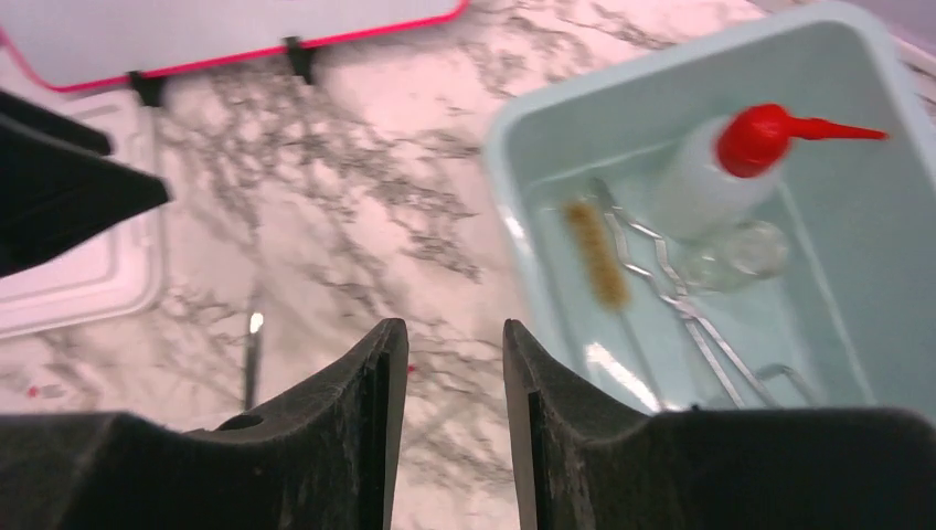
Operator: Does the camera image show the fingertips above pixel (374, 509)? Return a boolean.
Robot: True.
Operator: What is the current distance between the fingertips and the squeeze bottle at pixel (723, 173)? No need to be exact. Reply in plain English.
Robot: The squeeze bottle at pixel (723, 173) sits 0.21m from the gripper's fingertips.
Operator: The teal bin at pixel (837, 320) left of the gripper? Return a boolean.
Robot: false
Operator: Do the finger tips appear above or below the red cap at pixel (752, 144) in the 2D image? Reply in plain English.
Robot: In the 2D image, the finger tips are below the red cap at pixel (752, 144).
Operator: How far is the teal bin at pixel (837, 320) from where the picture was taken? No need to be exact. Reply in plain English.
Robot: The teal bin at pixel (837, 320) lies at roughly 0.32m from the camera.
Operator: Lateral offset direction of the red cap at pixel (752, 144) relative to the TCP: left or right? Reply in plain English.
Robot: To center on the red cap at pixel (752, 144), the arm must translate right.
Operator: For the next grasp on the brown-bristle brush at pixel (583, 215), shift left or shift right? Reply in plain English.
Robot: For alignment with the brown-bristle brush at pixel (583, 215), the direction of travel is right.
